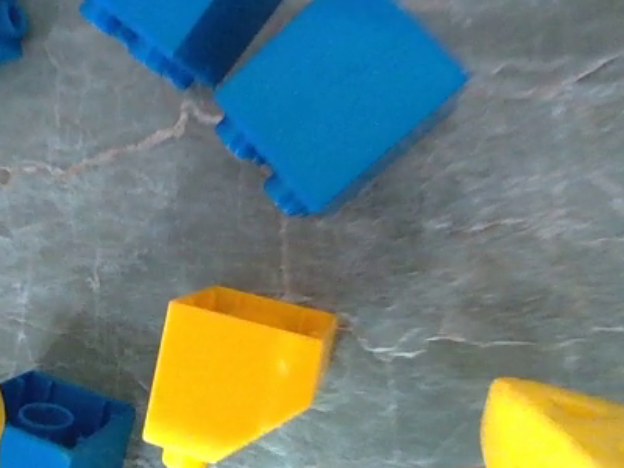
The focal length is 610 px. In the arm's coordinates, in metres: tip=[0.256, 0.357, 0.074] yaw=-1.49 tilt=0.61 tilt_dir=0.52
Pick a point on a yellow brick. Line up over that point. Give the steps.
Yellow brick: at (239, 373)
Going straight down, the gripper lands at: (278, 375)
Offset right in the picture ≈ -0.007 m
Offset up in the picture ≈ 0.001 m
Picture right, in the arm's axes = (cos(yaw), sin(yaw)) = (cos(-1.49), sin(-1.49)) = (0.081, -0.997)
Picture up, in the arm's axes = (-sin(yaw), cos(yaw)) = (0.997, 0.081)
Move = offset right * picture right + offset up * picture up = -0.007 * (0.081, -0.997) + 0.001 * (0.997, 0.081) = (0.000, 0.007) m
Goal = tip + move = (0.256, 0.357) + (0.000, 0.007) = (0.256, 0.364) m
Length of the move = sqrt(0.000^2 + 0.007^2) = 0.007 m
Already lined up (within 0.02 m)? 0.007 < 0.02, so yes
